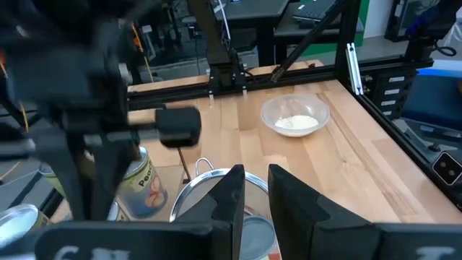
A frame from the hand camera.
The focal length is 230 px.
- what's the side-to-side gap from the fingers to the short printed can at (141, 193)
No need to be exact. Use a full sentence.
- The horizontal offset in the image from the tool tip to the short printed can at (141, 193) is 14 centimetres left.
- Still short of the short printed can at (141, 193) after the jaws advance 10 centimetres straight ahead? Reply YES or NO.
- YES
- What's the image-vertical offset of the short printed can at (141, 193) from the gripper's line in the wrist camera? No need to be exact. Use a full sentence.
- Aligning the fingers with the short printed can at (141, 193), as seen in the wrist camera, takes a vertical move of 15 centimetres down.
